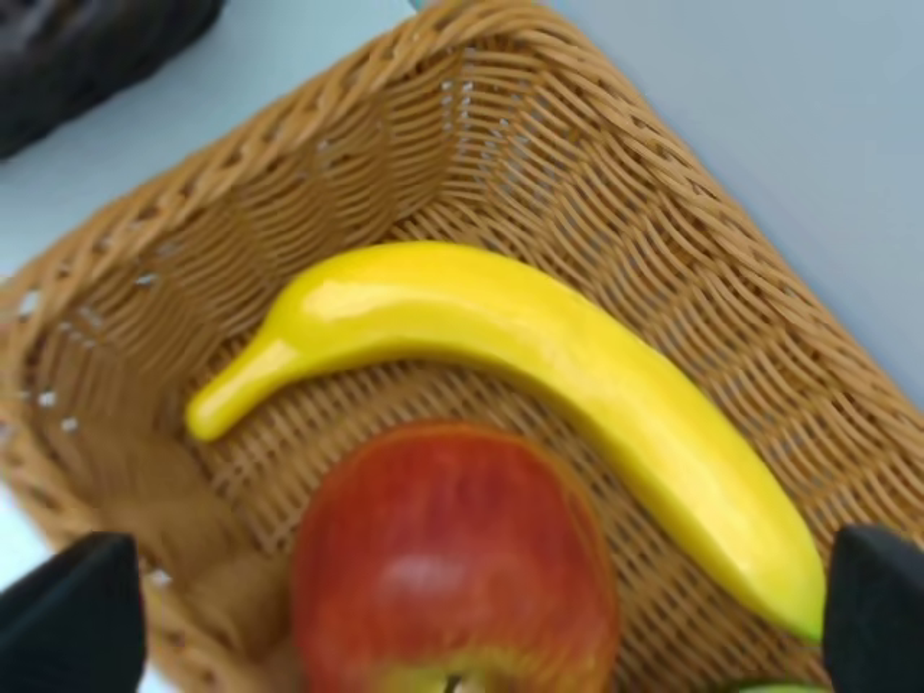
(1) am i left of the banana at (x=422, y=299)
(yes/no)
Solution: no
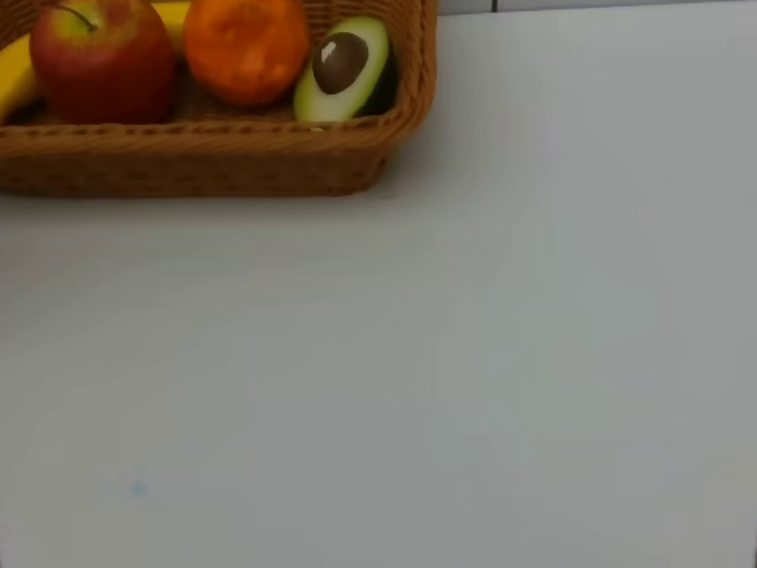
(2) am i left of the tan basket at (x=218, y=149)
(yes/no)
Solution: no
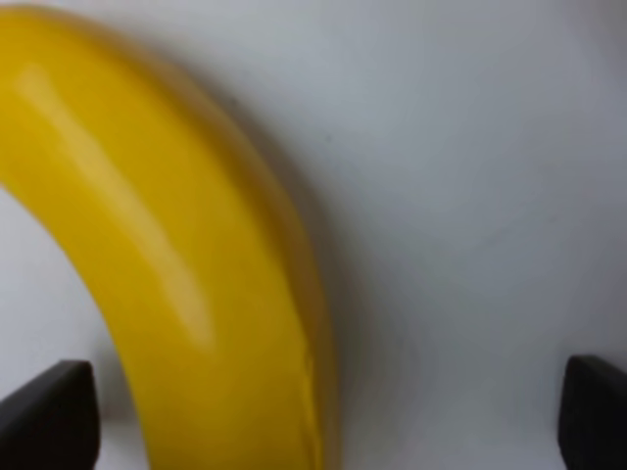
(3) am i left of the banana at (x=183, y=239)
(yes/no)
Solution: no
